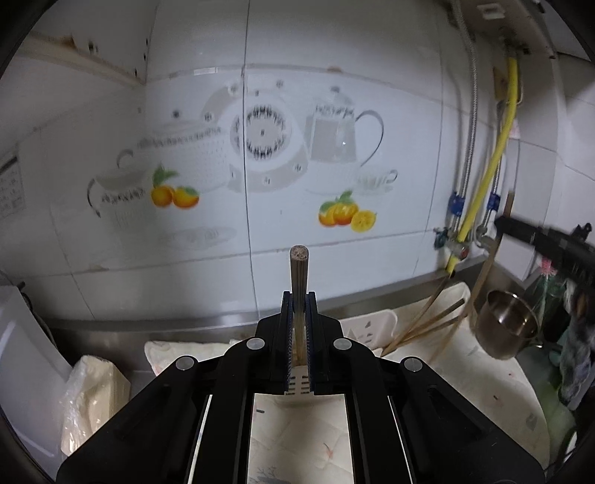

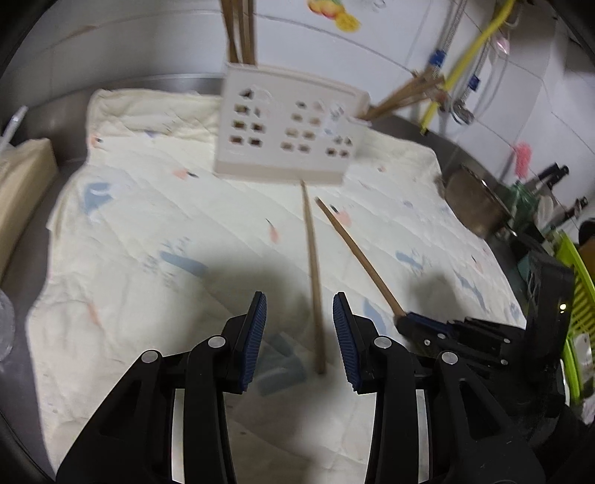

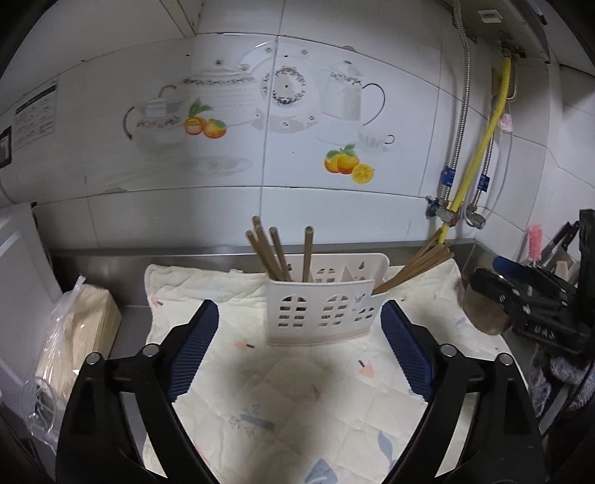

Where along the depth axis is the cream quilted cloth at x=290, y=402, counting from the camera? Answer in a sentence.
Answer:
The cream quilted cloth at x=290, y=402 sits 26.0 cm from the camera.
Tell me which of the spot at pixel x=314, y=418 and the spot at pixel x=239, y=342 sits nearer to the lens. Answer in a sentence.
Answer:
Between the spot at pixel x=314, y=418 and the spot at pixel x=239, y=342, the lens is nearest to the spot at pixel x=314, y=418.
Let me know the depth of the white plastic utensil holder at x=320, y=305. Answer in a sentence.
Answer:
The picture puts the white plastic utensil holder at x=320, y=305 at a depth of 31.0 cm.
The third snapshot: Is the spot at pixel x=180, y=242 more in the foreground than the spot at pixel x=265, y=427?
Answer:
No
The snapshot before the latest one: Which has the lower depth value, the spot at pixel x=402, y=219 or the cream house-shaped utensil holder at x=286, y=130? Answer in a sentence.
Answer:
From the camera's viewpoint, the closer of the spot at pixel x=402, y=219 and the cream house-shaped utensil holder at x=286, y=130 is the cream house-shaped utensil holder at x=286, y=130.
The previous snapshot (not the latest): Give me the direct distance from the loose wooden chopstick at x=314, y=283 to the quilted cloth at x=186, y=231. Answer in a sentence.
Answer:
The distance separating the loose wooden chopstick at x=314, y=283 and the quilted cloth at x=186, y=231 is roughly 13.1 cm.
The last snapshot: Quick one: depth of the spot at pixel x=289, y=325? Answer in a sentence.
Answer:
The z-distance from the camera to the spot at pixel x=289, y=325 is 32.7 cm.
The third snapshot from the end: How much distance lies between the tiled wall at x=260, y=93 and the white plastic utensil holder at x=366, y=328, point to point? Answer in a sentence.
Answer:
In the real scene, the tiled wall at x=260, y=93 and the white plastic utensil holder at x=366, y=328 are separated by 36.0 cm, point to point.
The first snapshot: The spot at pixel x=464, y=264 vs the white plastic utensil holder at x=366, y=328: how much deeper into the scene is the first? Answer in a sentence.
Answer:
Along the viewing axis, the spot at pixel x=464, y=264 lies beyond the white plastic utensil holder at x=366, y=328 by 15.7 cm.
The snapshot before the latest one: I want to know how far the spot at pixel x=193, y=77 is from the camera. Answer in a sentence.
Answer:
Seen from the camera, the spot at pixel x=193, y=77 lies at a depth of 23.7 cm.
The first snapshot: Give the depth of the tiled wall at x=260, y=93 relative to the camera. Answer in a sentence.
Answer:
In camera coordinates, the tiled wall at x=260, y=93 has a depth of 22.9 cm.
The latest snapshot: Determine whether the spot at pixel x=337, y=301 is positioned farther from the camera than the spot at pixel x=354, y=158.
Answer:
No
